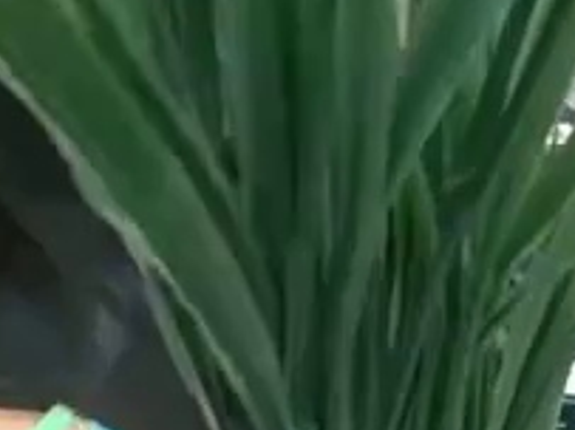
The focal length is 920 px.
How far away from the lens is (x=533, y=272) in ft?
0.352

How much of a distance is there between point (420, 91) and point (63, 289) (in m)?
0.078

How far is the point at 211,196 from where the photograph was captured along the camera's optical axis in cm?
9.5

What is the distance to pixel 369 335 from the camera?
4.03 inches

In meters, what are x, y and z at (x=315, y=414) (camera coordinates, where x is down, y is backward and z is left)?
(0.022, -0.101, -0.003)

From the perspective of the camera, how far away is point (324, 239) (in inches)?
3.81

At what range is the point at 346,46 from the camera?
9.1cm

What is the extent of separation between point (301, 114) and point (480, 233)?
2.6cm

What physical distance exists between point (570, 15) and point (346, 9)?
25mm

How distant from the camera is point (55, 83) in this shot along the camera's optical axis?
8.6 centimetres

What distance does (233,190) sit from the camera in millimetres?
96

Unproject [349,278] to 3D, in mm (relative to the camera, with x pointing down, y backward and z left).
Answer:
(7, -97, -6)

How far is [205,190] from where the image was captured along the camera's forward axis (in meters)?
0.095

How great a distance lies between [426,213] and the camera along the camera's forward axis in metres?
0.102

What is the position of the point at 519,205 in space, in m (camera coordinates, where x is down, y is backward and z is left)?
(-0.001, -0.104, -0.026)
